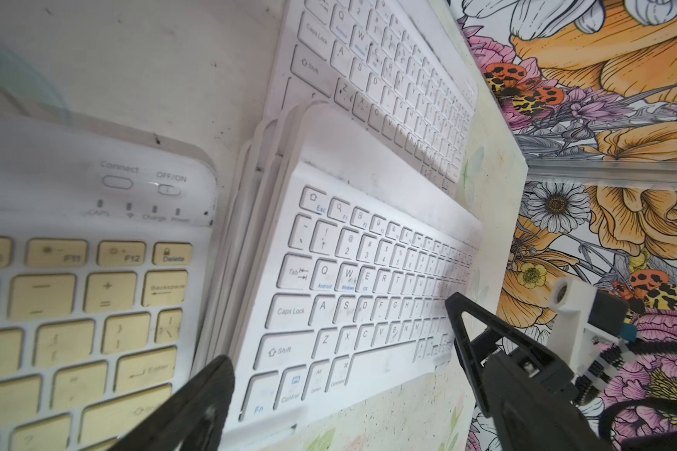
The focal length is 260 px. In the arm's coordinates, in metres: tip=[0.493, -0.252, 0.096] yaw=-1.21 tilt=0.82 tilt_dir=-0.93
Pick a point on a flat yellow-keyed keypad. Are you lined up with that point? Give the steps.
Flat yellow-keyed keypad: at (91, 306)
Spot straight below the gripper: (297, 318)
Offset right in the picture ~ -0.065 m
Offset up in the picture ~ 0.020 m
Picture right, in the arm's axes = (cos(yaw), sin(yaw)) = (cos(-1.21), sin(-1.21)) = (0.353, -0.936)
Picture up, in the arm's axes = (-sin(yaw), cos(yaw)) = (0.936, 0.353)
Move = offset right * picture right + offset up * picture up = -0.065 * (0.353, -0.936) + 0.020 * (0.936, 0.353) = (-0.004, 0.068) m
New position = tip + move = (0.493, -0.252) + (-0.004, 0.068) = (0.489, -0.184) m
Distance to move = sqrt((-0.004)**2 + 0.068**2) = 0.068 m
Lined up (within 0.02 m)? 0.068 >= 0.02, so no
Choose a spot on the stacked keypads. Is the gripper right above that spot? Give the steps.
Stacked keypads: at (261, 161)
Spot straight below the gripper: (297, 318)
Offset right in the picture ~ 0.000 m
Offset up in the picture ~ 0.068 m
Picture right, in the arm's axes = (cos(yaw), sin(yaw)) = (cos(-1.21), sin(-1.21)) = (0.353, -0.936)
Picture up, in the arm's axes = (-sin(yaw), cos(yaw)) = (0.936, 0.353)
Move = offset right * picture right + offset up * picture up = 0.000 * (0.353, -0.936) + 0.068 * (0.936, 0.353) = (0.064, 0.024) m
New position = tip + move = (0.493, -0.252) + (0.064, 0.024) = (0.557, -0.228) m
Distance to move = sqrt(0.064**2 + 0.024**2) = 0.068 m
Lined up (within 0.02 m)? 0.068 >= 0.02, so no
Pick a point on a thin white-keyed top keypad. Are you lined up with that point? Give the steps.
Thin white-keyed top keypad: at (362, 288)
Spot straight below the gripper: (297, 318)
Offset right in the picture ~ 0.045 m
Offset up in the picture ~ -0.002 m
Picture right, in the arm's axes = (cos(yaw), sin(yaw)) = (cos(-1.21), sin(-1.21)) = (0.353, -0.936)
Picture up, in the arm's axes = (-sin(yaw), cos(yaw)) = (0.936, 0.353)
Move = offset right * picture right + offset up * picture up = 0.045 * (0.353, -0.936) + (-0.002) * (0.936, 0.353) = (0.014, -0.043) m
New position = tip + move = (0.493, -0.252) + (0.014, -0.043) = (0.507, -0.295) m
Distance to move = sqrt(0.014**2 + (-0.043)**2) = 0.045 m
Lined up (within 0.02 m)? 0.045 >= 0.02, so no
